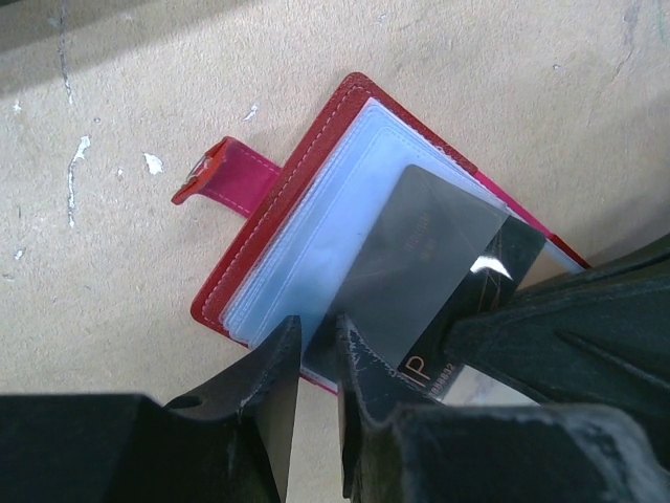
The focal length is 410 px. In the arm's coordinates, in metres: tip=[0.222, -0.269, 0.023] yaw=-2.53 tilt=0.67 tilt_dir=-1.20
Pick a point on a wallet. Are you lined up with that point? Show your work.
Wallet: pixel (331, 189)
Going straight down, the gripper lands at: (316, 321)
Gap right in the image: about 0.005 m
Gap up in the image: about 0.048 m
Image right, in the arm's axes = (cos(yaw), sin(yaw)) = (cos(-2.53), sin(-2.53)) = (-0.819, -0.574)
Image up, in the arm's axes = (-sin(yaw), cos(yaw)) = (0.574, -0.819)
Move = gap right * image right + gap up * image up = 0.005 * (-0.819, -0.574) + 0.048 * (0.574, -0.819) = (0.023, -0.042) m
Target = tip + move = (0.222, -0.269) + (0.023, -0.042) = (0.245, -0.311) m
Length of the move = sqrt(0.023^2 + (-0.042)^2) = 0.048 m
Lined up (within 0.02 m)? 0.048 >= 0.02, so no
